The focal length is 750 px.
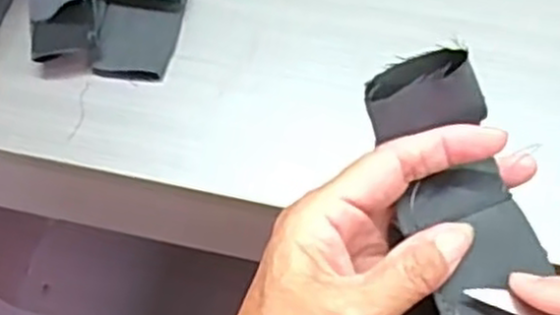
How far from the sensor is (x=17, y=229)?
2.891 ft

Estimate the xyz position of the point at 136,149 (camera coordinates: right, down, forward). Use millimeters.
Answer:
(-85, -4, 453)

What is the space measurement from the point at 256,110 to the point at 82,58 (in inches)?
4.38

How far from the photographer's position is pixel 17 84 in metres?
0.470

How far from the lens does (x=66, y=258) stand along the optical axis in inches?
38.81

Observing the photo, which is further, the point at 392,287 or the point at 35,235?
the point at 35,235

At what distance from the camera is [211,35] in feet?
1.562

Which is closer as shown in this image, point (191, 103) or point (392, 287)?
point (392, 287)

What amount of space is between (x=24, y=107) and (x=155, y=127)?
0.262 ft

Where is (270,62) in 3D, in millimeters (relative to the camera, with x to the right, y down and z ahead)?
(-6, -58, 471)

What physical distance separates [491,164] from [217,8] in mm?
244

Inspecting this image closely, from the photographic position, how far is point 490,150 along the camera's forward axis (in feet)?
0.903

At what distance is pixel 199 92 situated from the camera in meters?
0.461

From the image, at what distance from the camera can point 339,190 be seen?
270mm

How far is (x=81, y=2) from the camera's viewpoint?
446 millimetres

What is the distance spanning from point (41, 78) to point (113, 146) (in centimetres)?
6.4

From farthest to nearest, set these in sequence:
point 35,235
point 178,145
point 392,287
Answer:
point 35,235
point 178,145
point 392,287

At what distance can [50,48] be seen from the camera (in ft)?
1.520

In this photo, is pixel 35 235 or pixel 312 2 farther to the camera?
pixel 35 235

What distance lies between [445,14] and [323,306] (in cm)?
30.0

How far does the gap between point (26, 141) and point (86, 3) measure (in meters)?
0.089

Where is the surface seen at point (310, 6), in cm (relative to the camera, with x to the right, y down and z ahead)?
(2.0, -9.7, 49.1)

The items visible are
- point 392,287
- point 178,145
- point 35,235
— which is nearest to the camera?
point 392,287
